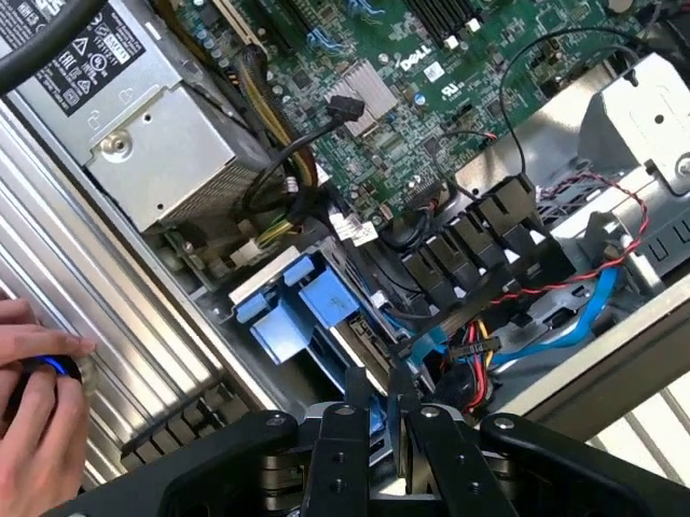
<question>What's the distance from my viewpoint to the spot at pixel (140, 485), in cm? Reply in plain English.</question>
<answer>Along the camera's viewing axis, the spot at pixel (140, 485) is 7.8 centimetres out.</answer>
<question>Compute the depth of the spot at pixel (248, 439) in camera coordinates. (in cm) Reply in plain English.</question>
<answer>Along the camera's viewing axis, the spot at pixel (248, 439) is 9.5 centimetres out.</answer>
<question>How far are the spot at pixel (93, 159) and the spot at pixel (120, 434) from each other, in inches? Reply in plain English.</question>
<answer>Taking depth into account, the spot at pixel (93, 159) and the spot at pixel (120, 434) are 12.3 inches apart.</answer>
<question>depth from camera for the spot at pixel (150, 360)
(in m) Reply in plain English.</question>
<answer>The spot at pixel (150, 360) sits 0.403 metres from the camera.</answer>
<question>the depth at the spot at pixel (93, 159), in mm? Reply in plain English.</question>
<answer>In camera coordinates, the spot at pixel (93, 159) has a depth of 208 millimetres.</answer>
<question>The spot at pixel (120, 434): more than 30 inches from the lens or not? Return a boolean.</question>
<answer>False</answer>
